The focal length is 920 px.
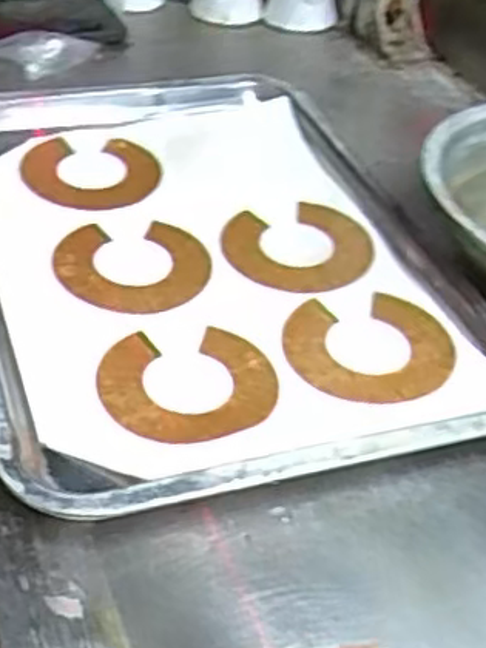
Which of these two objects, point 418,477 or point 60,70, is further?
point 60,70

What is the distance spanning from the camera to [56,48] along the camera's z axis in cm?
68.4

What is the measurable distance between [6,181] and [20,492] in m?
0.257

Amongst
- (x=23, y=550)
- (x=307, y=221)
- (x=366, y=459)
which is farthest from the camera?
(x=307, y=221)

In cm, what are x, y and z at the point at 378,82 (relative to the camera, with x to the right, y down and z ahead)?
(10.5, -18.7, 73.1)

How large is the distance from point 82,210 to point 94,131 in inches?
3.24

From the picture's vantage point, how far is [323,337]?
46.4 cm

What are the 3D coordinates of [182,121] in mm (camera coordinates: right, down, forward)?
(-41, -135, 624)

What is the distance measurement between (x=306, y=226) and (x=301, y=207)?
0.017 metres

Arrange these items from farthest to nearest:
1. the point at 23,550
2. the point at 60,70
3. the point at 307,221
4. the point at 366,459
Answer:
the point at 60,70 → the point at 307,221 → the point at 366,459 → the point at 23,550

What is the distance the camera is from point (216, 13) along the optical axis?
76.8cm

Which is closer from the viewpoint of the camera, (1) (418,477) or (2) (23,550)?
(2) (23,550)

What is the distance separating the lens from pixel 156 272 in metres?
0.495

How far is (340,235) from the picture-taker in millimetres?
539

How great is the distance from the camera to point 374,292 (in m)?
0.495

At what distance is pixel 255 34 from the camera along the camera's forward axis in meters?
0.774

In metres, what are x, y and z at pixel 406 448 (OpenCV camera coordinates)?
(0.070, 0.054, 0.397)

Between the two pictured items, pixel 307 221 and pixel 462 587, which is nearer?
pixel 462 587

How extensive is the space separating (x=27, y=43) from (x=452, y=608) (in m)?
0.501

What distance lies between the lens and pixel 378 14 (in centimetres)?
74.5

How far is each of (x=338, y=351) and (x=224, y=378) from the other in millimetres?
61

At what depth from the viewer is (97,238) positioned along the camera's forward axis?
0.514 metres

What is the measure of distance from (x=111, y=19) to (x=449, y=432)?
0.467 meters
